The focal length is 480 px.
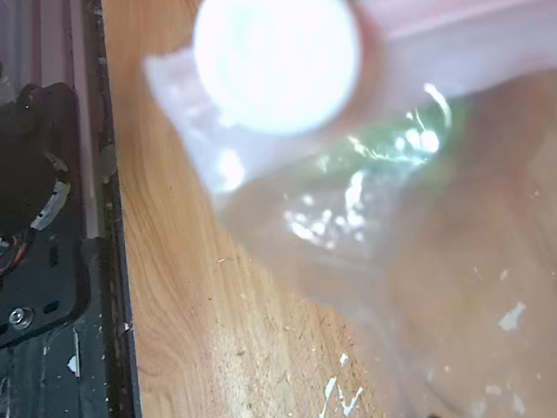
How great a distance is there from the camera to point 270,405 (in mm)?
310

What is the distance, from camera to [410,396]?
283mm

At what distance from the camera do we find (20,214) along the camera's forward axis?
403 millimetres

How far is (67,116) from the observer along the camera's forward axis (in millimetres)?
457

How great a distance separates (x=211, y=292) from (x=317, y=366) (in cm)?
9.0

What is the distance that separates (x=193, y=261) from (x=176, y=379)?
7.2cm

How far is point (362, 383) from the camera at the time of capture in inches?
11.49

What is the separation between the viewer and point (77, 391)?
1.198ft

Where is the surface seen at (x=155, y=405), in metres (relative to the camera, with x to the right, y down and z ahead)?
(-0.068, 0.111, 0.340)

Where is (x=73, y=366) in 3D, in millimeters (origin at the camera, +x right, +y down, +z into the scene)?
(-123, 93, 373)

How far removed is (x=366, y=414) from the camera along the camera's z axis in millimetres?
285

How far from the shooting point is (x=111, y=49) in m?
0.485

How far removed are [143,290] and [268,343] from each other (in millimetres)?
101

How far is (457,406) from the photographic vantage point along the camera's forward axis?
270 mm

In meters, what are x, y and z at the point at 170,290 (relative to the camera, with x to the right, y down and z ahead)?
(-0.066, 0.050, 0.367)

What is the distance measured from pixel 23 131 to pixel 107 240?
11.6 centimetres

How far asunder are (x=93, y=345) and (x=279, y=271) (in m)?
0.129
